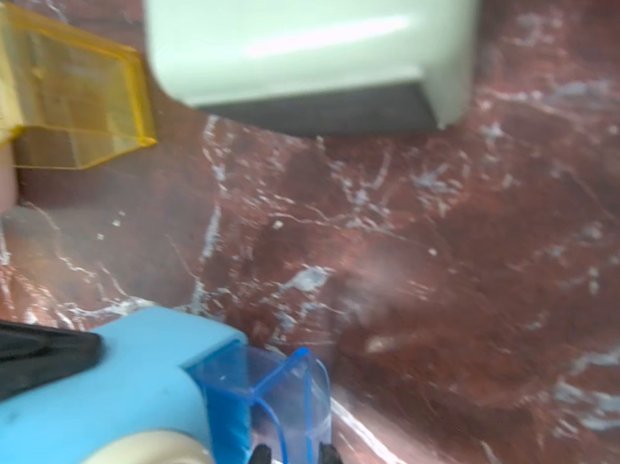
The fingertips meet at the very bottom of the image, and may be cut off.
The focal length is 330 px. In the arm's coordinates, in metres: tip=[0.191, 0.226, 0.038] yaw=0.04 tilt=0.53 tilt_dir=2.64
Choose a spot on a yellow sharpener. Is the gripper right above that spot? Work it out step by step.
Yellow sharpener: pixel (48, 86)
Where the gripper would land: (329, 408)
Error right in the picture ≈ -0.080 m
Error up in the picture ≈ 0.100 m
Picture right, in the arm's axes = (cos(yaw), sin(yaw)) = (cos(0.04), sin(0.04)) = (0.999, 0.040)
Picture up, in the arm's axes = (-sin(yaw), cos(yaw)) = (-0.040, 0.999)
Move = error right × picture right + error up × picture up = -0.080 × (0.999, 0.040) + 0.100 × (-0.040, 0.999) = (-0.084, 0.097) m
Target = tip + move = (0.191, 0.226) + (-0.084, 0.097) = (0.107, 0.323) m
Distance to move = √((-0.084)² + 0.097²) = 0.128 m
Lined up (within 0.02 m)? 0.128 ≥ 0.02, so no
